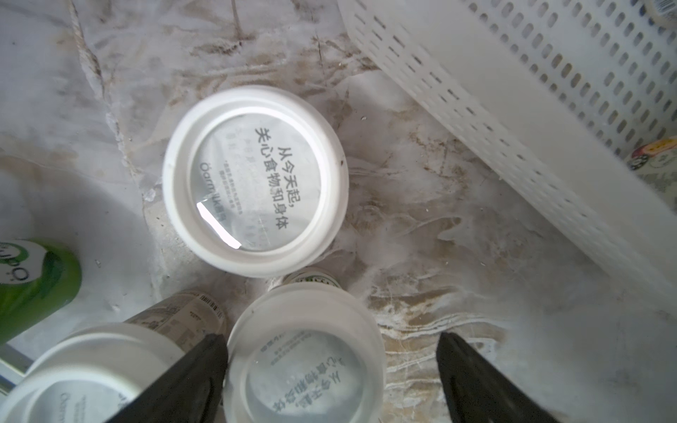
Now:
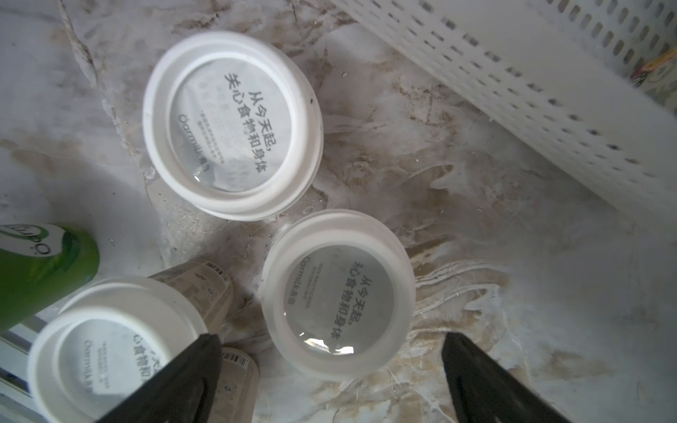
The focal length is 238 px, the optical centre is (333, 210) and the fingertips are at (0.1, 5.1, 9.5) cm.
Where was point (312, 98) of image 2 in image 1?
[343, 159]
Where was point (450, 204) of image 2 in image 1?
[455, 256]
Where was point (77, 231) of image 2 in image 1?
[60, 251]
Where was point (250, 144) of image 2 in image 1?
[272, 198]
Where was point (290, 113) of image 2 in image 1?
[320, 175]
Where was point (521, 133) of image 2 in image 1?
[531, 198]
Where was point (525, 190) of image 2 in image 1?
[527, 249]
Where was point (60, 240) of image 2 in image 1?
[41, 262]
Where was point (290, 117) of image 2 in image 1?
[320, 178]
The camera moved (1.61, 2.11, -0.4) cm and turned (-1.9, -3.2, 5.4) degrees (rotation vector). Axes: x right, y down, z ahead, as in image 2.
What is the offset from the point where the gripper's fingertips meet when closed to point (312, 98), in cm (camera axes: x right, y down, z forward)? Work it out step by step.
Match in image 1: (343, 159)
Lens distortion: small
Corrected for the turn = (343, 159) rotated by (1.9, 3.2, -5.4) degrees = (351, 149)
Disparity in y = 149 - 98 = 51 px
Pixels from centre = 149 - 210 = -61 px
Depth = (focal length · move down - pixels from centre · move ahead) / disparity = (238 · 2.11 - (-61) · (-0.4)) / 51 = (502.18 - 24.4) / 51 = 477.78 / 51 = 9.4 cm
Right of the camera ≈ -0.8 cm
Down from the camera ≈ -4.1 cm
Offset = (right, down, depth) - fingertips = (-0.8, -4.1, 9.4) - (0.1, 5.1, 9.5) = (-0.9, -9.2, -0.1) cm
Between the fingers? no
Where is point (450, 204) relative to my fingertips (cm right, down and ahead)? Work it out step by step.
Match in image 1: (455, 256)
Lens distortion: small, but non-square pixels can throw off triangulation
Depth by eye ≈ 17.6 cm
Right of the camera = (x - centre x) · depth / focal length = (450 - 333) · 17.6 / 238 = 8.7 cm
Down from the camera = (y - centre y) · depth / focal length = (204 - 210) · 17.6 / 238 = -0.4 cm
Offset = (right, down, depth) - fingertips = (8.7, -0.4, 17.6) - (0.1, 5.1, 9.5) = (8.6, -5.5, 8.1) cm
Between the fingers? no
